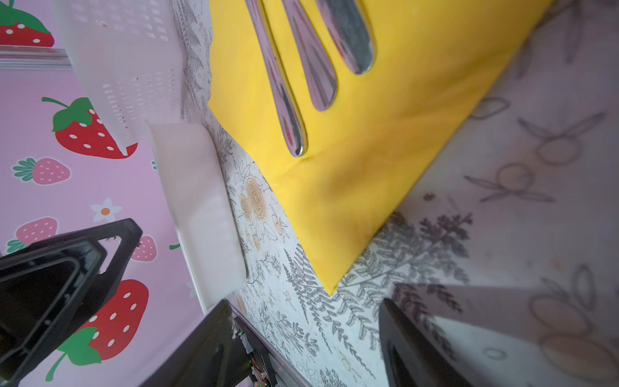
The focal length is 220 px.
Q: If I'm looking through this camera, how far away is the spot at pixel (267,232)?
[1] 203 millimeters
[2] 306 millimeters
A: [1] 203 millimeters
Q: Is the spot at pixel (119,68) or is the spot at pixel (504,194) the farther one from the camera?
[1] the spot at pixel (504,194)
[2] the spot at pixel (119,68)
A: [2] the spot at pixel (119,68)
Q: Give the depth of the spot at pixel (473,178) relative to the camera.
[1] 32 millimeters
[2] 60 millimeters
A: [2] 60 millimeters
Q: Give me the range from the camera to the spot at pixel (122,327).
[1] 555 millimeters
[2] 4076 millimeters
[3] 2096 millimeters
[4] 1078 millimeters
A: [1] 555 millimeters
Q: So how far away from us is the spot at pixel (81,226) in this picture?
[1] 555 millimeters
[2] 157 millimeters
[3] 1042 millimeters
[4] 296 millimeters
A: [1] 555 millimeters
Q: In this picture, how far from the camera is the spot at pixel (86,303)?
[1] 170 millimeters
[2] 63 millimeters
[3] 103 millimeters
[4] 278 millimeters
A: [1] 170 millimeters
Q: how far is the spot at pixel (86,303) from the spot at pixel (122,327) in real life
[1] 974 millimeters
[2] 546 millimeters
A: [2] 546 millimeters
